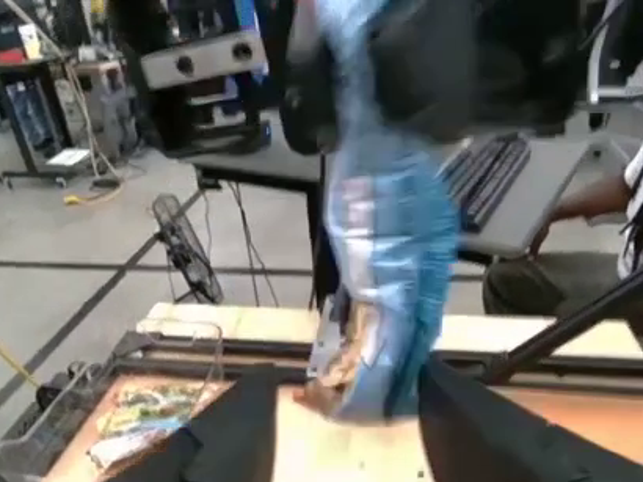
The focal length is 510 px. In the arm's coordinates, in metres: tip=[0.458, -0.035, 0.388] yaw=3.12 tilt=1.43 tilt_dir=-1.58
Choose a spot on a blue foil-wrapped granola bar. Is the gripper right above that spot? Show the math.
Blue foil-wrapped granola bar: pixel (391, 258)
Where the gripper would land: (342, 376)
Error right in the image ≈ 0.010 m
Error up in the image ≈ 0.000 m
Image right, in the arm's axes = (cos(yaw), sin(yaw)) = (cos(3.12), sin(3.12)) = (-1.000, 0.022)
Image up, in the arm's axes = (-sin(yaw), cos(yaw)) = (-0.022, -1.000)
Move = error right × image right + error up × image up = 0.010 × (-1.000, 0.022) + 0.000 × (-0.022, -1.000) = (-0.010, 0.000) m
New position = tip + move = (0.458, -0.035) + (-0.010, 0.000) = (0.448, -0.035) m
Distance to move = √((-0.010)² + 0.000²) = 0.010 m
Lined up (within 0.02 m)? 0.010 < 0.02, so yes
